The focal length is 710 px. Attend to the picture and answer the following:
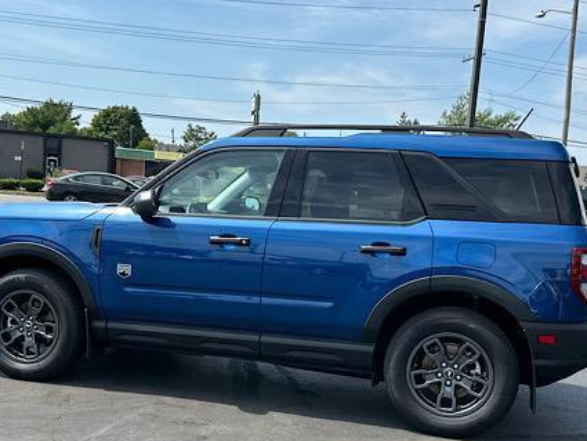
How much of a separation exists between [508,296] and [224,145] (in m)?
2.31

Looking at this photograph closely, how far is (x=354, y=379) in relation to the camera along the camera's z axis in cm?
614

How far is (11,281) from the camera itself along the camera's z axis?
5527 mm

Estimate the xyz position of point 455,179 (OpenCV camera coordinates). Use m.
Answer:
(1.09, -0.28, 4.81)

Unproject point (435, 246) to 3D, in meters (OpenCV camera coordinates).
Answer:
(0.94, 0.17, 4.66)

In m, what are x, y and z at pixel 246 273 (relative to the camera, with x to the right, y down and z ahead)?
(-0.33, 0.37, 4.96)

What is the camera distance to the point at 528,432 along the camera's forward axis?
4.99m

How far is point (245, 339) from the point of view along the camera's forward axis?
5.00m

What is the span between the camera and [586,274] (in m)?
4.50

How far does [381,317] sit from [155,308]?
1.68 meters

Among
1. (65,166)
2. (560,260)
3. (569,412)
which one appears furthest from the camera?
(65,166)

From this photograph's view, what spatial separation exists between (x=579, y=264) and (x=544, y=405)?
1716 mm

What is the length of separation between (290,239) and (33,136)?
62.8 metres

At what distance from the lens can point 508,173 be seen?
15.6 ft

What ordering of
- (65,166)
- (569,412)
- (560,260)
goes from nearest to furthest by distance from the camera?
1. (560,260)
2. (569,412)
3. (65,166)

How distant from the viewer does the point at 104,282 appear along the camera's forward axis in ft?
17.4

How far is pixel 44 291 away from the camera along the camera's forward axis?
5.44 m

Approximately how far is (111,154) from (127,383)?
204ft

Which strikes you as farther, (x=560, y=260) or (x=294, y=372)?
(x=294, y=372)

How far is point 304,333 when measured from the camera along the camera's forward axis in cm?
491

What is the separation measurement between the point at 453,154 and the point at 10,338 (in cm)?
371

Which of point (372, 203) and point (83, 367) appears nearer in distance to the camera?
point (372, 203)
